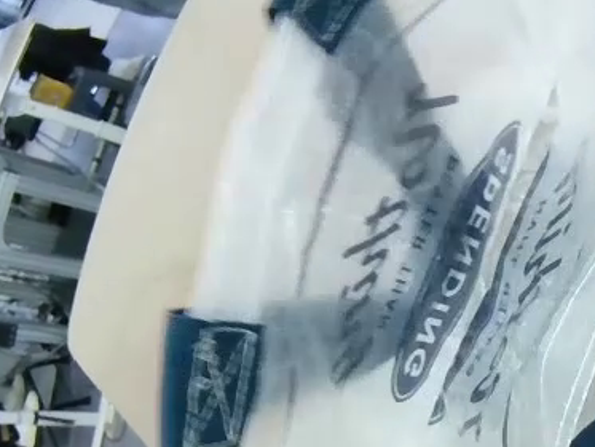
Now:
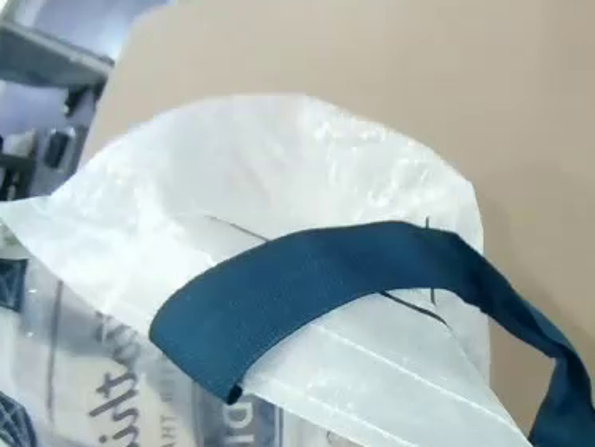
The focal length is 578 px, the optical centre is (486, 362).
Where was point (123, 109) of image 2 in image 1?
[195, 30]
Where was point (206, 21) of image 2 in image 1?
out of view
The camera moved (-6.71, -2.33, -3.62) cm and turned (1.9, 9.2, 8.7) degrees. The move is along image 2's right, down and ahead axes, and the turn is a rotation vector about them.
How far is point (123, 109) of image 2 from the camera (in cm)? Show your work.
Match in image 1: (195, 30)
Lens distortion: too large to triangulate
Depth by eye ≈ 53.3 cm
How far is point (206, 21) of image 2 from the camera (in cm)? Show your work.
Match in image 1: out of view, so can't triangulate
Depth by eye ≈ 51.3 cm
